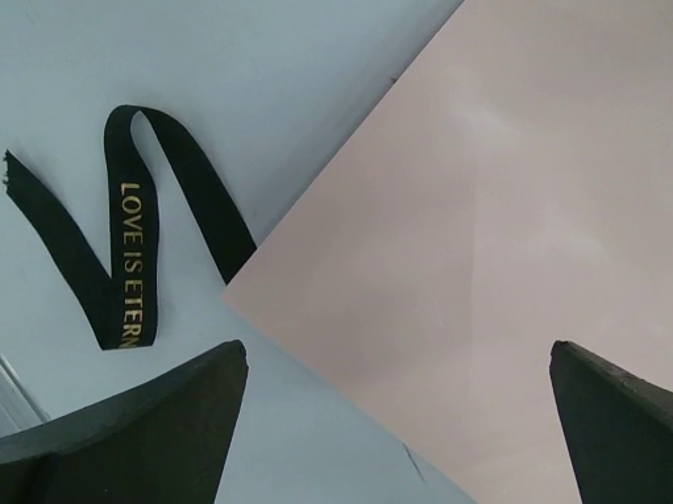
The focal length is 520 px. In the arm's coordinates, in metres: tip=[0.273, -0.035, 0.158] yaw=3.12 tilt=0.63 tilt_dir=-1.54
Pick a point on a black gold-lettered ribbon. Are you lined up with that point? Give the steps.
Black gold-lettered ribbon: at (119, 303)
Spot straight below the gripper: (411, 257)
Offset right in the image ≈ -0.163 m
Offset up in the image ≈ -0.024 m
Image right, in the arm's axes = (cos(yaw), sin(yaw)) = (cos(3.12), sin(3.12)) = (-1.000, 0.022)
Image up, in the arm's axes = (-sin(yaw), cos(yaw)) = (-0.022, -1.000)
Move = offset right * image right + offset up * image up = -0.163 * (-1.000, 0.022) + (-0.024) * (-0.022, -1.000) = (0.164, 0.020) m
Goal = tip + move = (0.273, -0.035) + (0.164, 0.020) = (0.437, -0.015) m
Distance to move = sqrt(0.164^2 + 0.020^2) = 0.165 m
Lined up (within 0.02 m)? 0.165 >= 0.02, so no
